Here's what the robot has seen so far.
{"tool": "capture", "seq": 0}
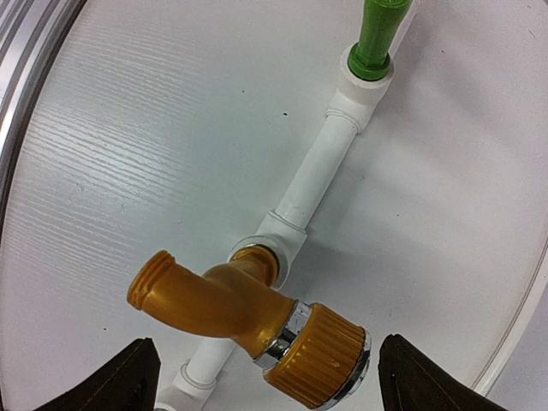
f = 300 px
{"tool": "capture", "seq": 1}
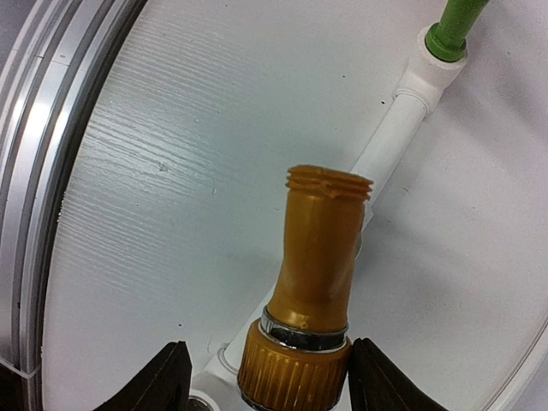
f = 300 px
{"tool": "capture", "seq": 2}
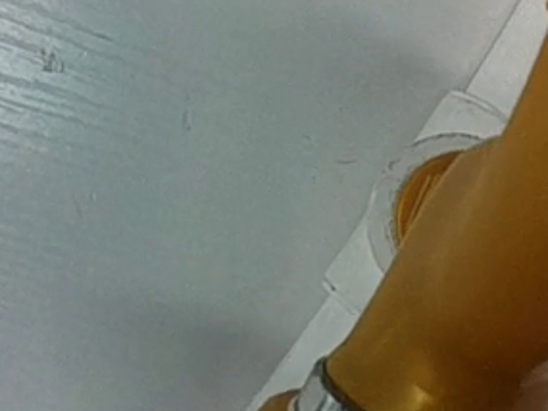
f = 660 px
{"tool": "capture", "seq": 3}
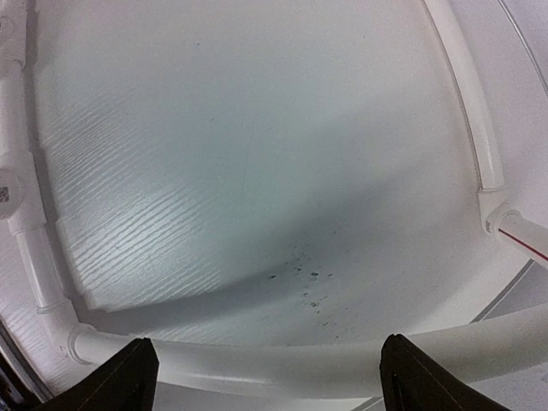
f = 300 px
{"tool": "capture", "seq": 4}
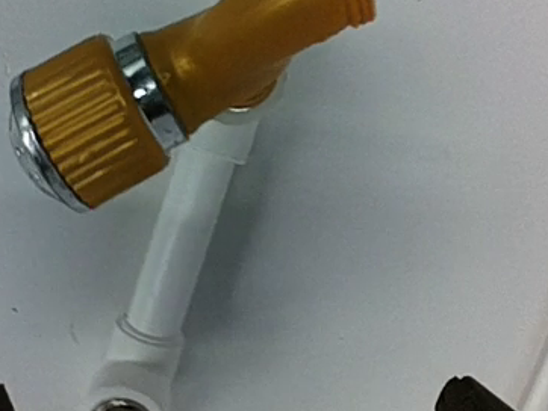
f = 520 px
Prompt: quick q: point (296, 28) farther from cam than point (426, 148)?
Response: no

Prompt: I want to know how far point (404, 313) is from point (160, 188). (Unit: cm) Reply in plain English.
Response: Close to 19.3 cm.

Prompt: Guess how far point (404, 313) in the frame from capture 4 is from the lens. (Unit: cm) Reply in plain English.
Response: I'd estimate 34.3 cm.

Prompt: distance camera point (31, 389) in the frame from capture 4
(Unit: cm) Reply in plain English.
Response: 23.0 cm.

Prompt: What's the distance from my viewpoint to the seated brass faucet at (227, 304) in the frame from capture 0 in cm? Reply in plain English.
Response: It's roughly 9.0 cm from the lens.

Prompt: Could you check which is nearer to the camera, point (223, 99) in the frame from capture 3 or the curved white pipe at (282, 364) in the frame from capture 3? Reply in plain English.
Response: The curved white pipe at (282, 364) in the frame from capture 3, I think.

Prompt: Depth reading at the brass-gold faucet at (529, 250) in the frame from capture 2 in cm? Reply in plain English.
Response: Looks like 6.0 cm.

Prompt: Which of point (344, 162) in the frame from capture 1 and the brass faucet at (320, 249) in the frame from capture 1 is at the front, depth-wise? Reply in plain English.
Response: The nearer one is the brass faucet at (320, 249) in the frame from capture 1.

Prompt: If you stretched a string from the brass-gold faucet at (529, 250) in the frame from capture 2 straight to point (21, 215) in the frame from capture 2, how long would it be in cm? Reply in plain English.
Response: I'd say 14.7 cm.

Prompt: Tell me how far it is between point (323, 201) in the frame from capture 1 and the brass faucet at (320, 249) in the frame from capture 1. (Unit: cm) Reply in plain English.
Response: Straight line: 1.3 cm.

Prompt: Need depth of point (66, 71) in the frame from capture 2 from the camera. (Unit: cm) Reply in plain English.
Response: Close to 16.9 cm.

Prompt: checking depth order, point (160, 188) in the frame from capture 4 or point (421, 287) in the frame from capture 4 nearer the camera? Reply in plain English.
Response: Point (160, 188) in the frame from capture 4 is closer.

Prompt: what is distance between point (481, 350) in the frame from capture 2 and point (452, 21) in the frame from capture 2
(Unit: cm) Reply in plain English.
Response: They're about 14.5 cm apart.

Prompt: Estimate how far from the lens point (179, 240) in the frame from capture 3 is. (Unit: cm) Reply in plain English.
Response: I'd estimate 21.5 cm.

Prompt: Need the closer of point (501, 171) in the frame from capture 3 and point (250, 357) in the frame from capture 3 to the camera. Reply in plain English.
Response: Looks like point (250, 357) in the frame from capture 3.

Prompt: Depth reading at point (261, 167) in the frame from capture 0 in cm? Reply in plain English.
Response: That's 22.4 cm.

